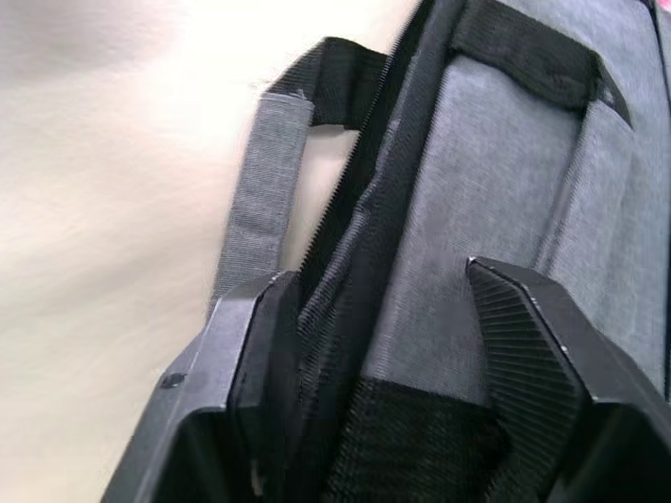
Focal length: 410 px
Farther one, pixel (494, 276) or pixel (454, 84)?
Pixel (454, 84).
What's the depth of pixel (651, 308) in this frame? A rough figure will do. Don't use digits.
Twelve centimetres.
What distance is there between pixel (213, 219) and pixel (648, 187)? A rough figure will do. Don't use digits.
Fourteen centimetres.
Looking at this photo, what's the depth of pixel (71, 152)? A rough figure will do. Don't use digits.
Thirteen centimetres.
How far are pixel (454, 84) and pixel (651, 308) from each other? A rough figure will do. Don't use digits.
Nine centimetres.
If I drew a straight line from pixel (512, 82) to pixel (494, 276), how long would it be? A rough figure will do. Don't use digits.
Seven centimetres.
